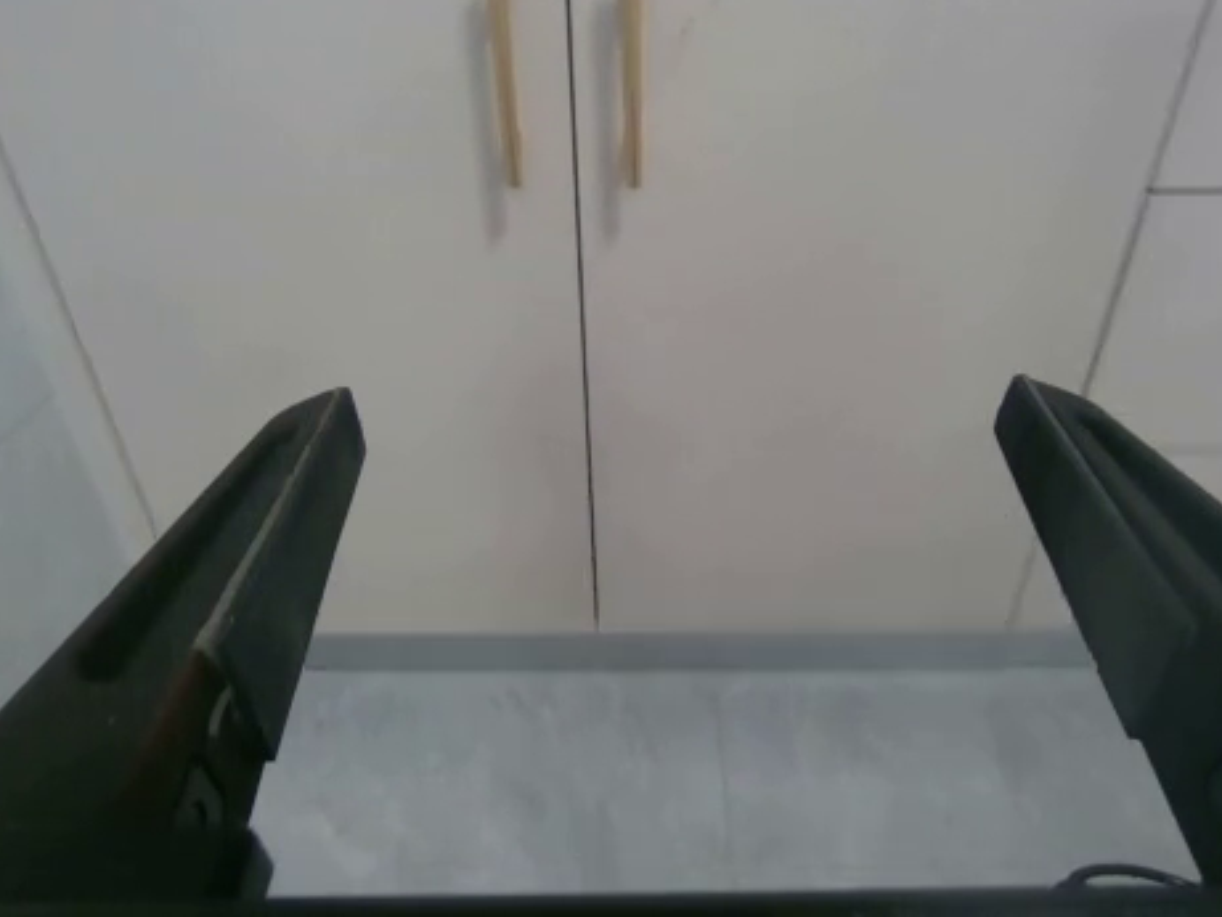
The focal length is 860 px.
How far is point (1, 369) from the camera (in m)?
0.622
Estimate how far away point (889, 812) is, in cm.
80.1
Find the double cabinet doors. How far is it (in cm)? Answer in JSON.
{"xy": [838, 308], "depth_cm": 65.2}
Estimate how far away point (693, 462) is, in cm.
73.3
